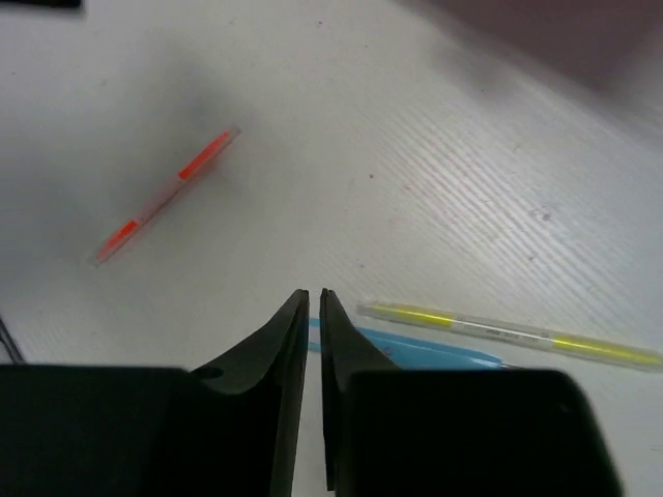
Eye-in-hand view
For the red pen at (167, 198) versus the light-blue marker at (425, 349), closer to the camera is the light-blue marker.
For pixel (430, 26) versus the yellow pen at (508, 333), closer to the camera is the yellow pen at (508, 333).
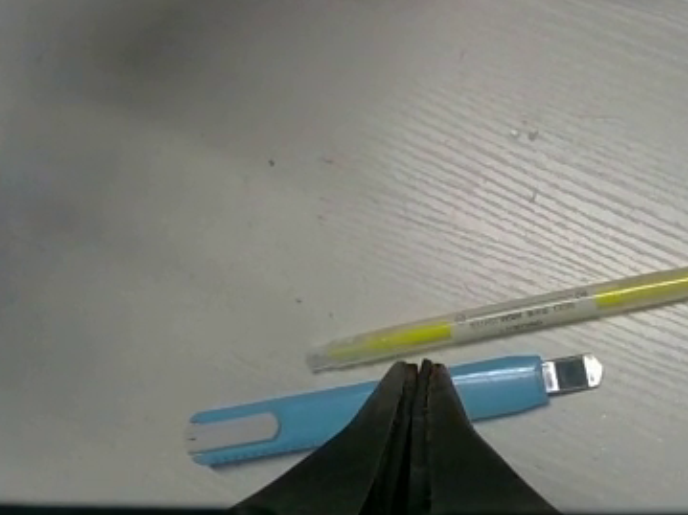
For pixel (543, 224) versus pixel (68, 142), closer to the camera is pixel (543, 224).
